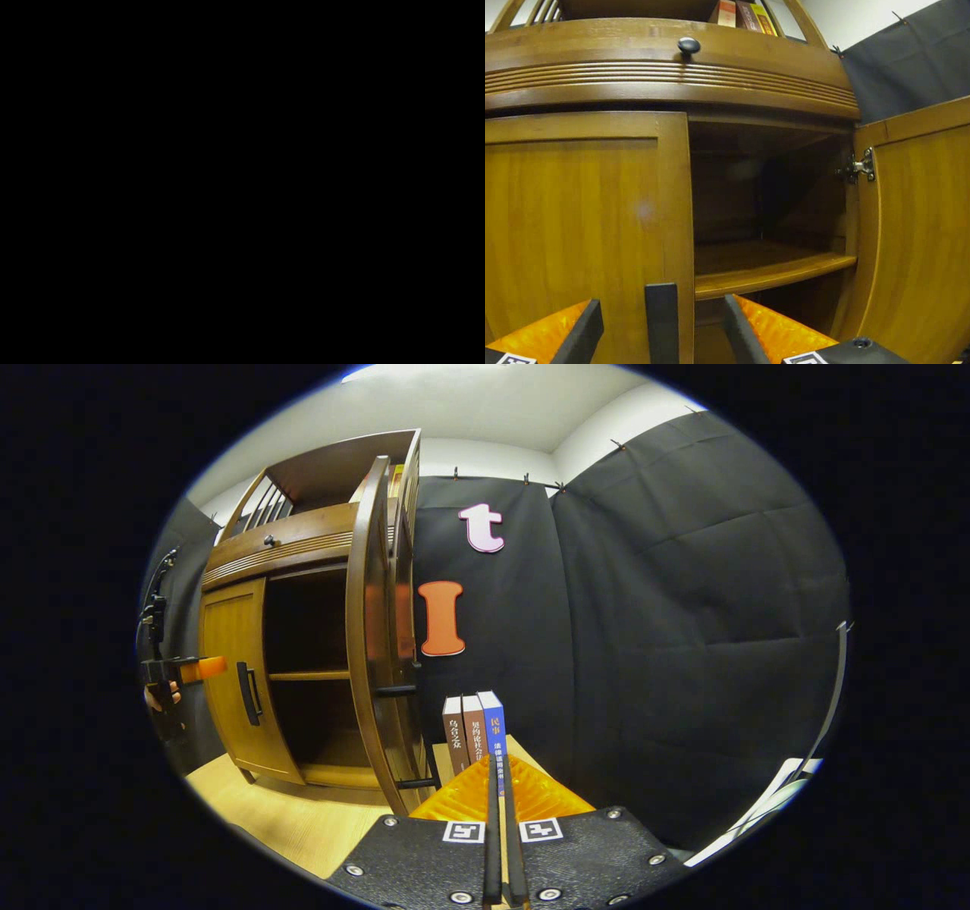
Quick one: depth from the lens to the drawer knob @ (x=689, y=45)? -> around 9.6 inches
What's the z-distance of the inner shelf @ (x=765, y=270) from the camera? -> around 13.5 inches
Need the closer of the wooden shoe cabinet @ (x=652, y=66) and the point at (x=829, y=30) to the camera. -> the wooden shoe cabinet @ (x=652, y=66)
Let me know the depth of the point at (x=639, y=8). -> around 22.6 inches
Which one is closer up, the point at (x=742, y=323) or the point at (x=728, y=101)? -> the point at (x=742, y=323)
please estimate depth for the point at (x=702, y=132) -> around 12.2 inches
